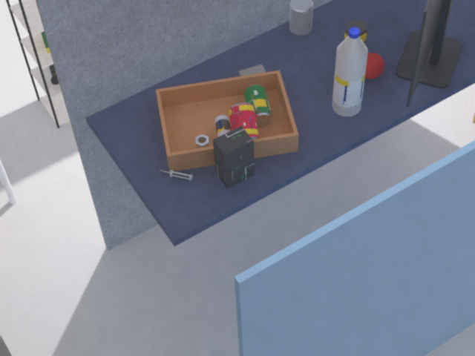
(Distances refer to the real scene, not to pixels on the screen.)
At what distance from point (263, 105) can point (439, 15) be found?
1.920 ft

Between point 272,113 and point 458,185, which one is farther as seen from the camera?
point 272,113

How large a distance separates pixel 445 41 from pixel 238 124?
30.78 inches

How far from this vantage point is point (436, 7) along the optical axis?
7.940 ft

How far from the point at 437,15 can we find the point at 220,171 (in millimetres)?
781

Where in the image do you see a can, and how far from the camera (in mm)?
(243, 119), 2491 mm

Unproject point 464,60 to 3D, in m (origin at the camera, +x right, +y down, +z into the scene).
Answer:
(0.718, -0.371, 2.753)

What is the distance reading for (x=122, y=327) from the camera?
328.1cm

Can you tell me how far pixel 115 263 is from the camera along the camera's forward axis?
11.317 feet

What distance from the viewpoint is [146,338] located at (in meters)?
3.251

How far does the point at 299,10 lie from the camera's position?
2.754m

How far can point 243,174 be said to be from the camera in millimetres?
2476

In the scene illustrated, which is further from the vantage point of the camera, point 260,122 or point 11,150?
point 11,150

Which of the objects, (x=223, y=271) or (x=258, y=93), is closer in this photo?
(x=258, y=93)

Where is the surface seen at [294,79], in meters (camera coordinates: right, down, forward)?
(0.177, -0.307, 2.727)

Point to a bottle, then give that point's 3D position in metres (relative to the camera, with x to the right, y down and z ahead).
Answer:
(349, 74), at (0.320, -0.295, 2.483)

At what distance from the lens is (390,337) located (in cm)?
280.3

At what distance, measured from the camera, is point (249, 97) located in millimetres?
2609

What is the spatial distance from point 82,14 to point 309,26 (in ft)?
2.401
